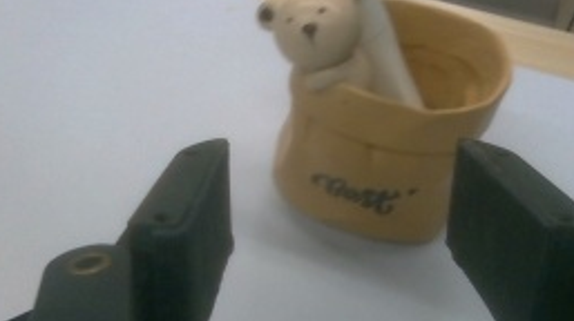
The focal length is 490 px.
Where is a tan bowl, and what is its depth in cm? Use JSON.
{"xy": [362, 168], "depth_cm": 17.4}
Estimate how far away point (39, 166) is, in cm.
23.6
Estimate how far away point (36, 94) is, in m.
0.273
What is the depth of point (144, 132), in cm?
25.4
